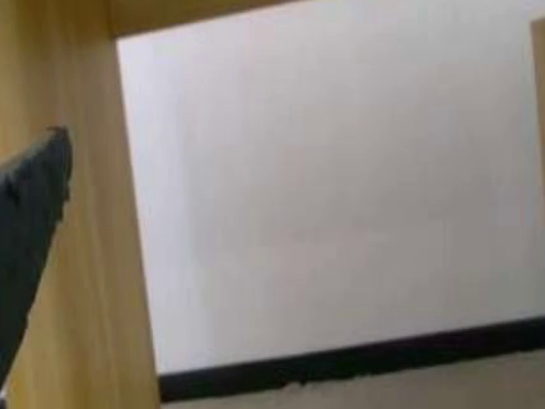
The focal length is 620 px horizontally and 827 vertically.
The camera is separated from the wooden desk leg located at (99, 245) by 80.4 cm.
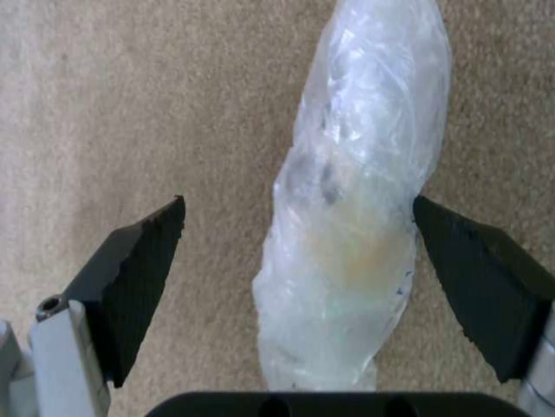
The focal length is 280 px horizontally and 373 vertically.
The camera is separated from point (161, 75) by 20.1 cm.
